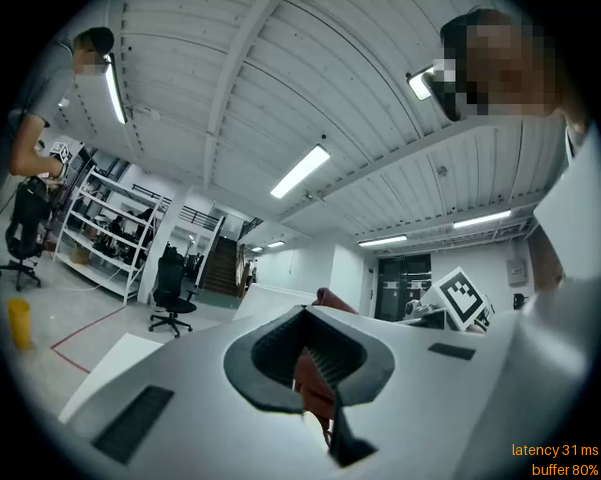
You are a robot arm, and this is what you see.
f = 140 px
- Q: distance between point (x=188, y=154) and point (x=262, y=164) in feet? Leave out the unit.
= 5.3
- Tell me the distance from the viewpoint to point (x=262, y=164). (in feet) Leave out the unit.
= 6.9
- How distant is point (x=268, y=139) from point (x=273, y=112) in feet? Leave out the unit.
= 1.4
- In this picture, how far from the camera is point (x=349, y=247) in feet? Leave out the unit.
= 12.7
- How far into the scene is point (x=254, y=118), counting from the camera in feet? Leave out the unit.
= 4.7
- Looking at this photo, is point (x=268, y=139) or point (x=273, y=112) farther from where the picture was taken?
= point (x=268, y=139)
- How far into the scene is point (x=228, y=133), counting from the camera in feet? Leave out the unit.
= 5.5
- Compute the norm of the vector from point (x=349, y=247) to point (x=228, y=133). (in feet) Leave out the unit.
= 12.2
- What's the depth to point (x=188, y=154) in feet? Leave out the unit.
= 6.8
